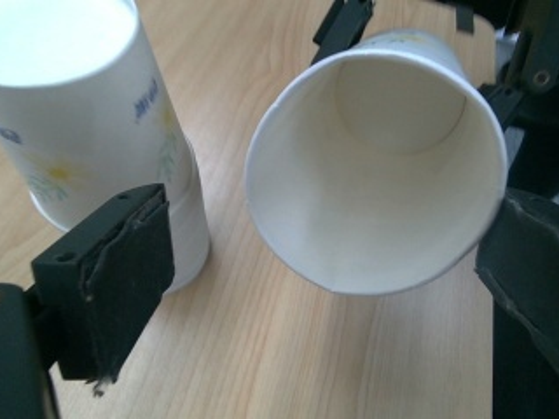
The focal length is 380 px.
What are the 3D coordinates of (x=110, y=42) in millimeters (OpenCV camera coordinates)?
(-48, -48, 112)

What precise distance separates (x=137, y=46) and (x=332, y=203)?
7.7cm

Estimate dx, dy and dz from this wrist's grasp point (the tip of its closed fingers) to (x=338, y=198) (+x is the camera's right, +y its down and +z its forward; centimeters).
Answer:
(0.3, -0.6, 1.4)

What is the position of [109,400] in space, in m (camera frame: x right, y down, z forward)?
(-0.098, 0.111, 0.224)

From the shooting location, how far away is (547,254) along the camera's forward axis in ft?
0.229

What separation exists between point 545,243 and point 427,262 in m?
0.029

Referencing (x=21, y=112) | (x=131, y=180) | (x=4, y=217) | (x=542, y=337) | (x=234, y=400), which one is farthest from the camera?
(x=4, y=217)

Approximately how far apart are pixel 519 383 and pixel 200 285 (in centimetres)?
25.8

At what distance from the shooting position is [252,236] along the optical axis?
27.8 cm

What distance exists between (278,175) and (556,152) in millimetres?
365

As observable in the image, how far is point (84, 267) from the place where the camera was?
6.9 centimetres

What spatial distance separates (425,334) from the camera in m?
0.257

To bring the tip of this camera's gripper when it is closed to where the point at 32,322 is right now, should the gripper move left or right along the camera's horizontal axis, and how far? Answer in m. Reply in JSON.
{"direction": "left", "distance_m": 0.057}

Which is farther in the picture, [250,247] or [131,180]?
[250,247]

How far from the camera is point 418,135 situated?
141 millimetres

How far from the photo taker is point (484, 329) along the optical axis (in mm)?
263

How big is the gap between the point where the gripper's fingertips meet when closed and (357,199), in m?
0.019

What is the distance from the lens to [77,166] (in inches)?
5.06

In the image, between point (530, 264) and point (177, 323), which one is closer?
point (530, 264)

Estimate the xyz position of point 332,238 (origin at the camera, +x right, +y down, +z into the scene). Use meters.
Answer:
(0.016, 0.009, 0.114)

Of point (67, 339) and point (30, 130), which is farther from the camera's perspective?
point (30, 130)

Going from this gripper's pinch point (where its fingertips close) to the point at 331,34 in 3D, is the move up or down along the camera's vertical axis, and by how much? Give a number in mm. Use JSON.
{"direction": "up", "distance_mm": 66}

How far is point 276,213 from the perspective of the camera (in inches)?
4.19

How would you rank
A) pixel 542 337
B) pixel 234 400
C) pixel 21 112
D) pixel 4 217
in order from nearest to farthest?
pixel 542 337 < pixel 21 112 < pixel 234 400 < pixel 4 217

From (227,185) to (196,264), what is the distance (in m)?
0.072

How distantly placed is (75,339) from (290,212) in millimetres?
62

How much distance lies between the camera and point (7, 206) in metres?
0.271
